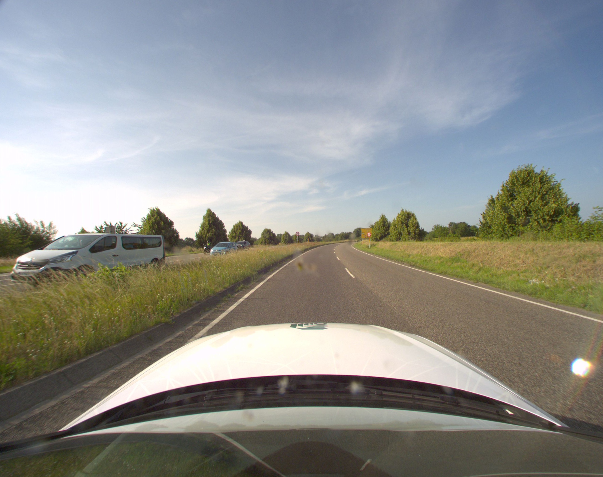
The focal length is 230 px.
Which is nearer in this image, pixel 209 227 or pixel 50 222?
pixel 50 222

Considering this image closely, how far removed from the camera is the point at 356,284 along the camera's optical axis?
7.96 m

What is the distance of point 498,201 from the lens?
17032mm

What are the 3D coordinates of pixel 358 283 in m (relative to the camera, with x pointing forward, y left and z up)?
(7.95, -1.85, -1.62)

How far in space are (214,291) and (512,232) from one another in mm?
19251

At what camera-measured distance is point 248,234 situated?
6822 centimetres

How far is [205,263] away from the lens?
10.2 metres

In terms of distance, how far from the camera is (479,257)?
11.1 m

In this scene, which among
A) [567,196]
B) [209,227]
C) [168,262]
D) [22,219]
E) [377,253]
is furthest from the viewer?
[209,227]

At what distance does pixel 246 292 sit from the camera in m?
6.81

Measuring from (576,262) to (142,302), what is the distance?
12110 millimetres

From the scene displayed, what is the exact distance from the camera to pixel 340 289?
7029 millimetres

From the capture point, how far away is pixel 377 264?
47.6 ft

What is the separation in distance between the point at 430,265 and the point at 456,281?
421 cm

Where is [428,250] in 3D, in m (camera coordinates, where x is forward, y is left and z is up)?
(16.26, -8.88, -0.97)

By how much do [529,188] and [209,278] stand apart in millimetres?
20808

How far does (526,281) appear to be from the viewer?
7329mm

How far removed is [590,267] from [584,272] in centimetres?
20

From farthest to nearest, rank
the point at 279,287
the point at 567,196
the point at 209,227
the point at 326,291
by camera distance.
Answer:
the point at 209,227 → the point at 567,196 → the point at 279,287 → the point at 326,291

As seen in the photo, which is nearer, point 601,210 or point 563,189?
point 601,210

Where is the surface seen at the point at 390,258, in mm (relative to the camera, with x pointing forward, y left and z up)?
(18349, -6938, -1743)

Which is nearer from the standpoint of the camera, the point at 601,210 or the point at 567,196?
the point at 601,210

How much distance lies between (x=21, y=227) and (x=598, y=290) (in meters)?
57.4
